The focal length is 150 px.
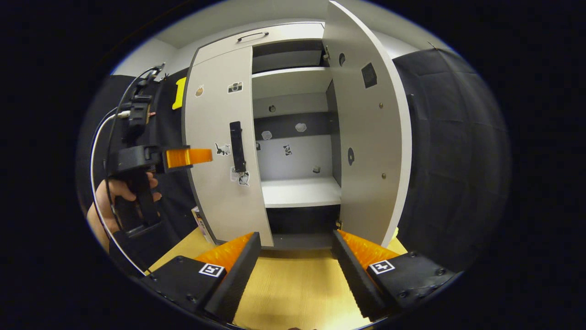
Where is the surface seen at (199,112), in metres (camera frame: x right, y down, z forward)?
(-0.276, -0.183, 0.332)

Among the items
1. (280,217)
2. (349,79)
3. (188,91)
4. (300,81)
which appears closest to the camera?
(349,79)

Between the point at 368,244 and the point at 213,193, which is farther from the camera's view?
the point at 213,193

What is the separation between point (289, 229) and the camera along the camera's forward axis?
0.583 metres

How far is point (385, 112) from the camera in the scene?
13.4 cm

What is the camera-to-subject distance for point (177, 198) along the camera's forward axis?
735 mm

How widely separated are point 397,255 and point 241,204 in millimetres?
420

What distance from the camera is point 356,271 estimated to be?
66 mm

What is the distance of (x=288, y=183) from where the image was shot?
2.041 feet

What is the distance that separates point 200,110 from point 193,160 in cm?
29.4

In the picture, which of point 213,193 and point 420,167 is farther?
point 420,167

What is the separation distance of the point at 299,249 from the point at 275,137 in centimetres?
54.4

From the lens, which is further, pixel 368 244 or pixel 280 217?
pixel 280 217

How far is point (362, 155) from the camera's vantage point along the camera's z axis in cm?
22.8

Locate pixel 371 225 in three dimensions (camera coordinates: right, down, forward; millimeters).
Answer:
(119, 100, 188)

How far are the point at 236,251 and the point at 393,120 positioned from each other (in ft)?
0.682

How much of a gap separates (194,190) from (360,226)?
495mm

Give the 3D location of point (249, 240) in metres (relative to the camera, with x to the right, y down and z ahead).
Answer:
(-0.044, 0.080, 0.124)

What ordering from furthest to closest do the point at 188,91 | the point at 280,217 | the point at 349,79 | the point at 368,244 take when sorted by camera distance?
the point at 280,217 → the point at 188,91 → the point at 349,79 → the point at 368,244

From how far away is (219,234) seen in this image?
442 mm

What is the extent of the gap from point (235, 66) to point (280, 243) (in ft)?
2.302

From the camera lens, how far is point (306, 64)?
21.05 inches

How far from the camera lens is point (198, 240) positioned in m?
0.579
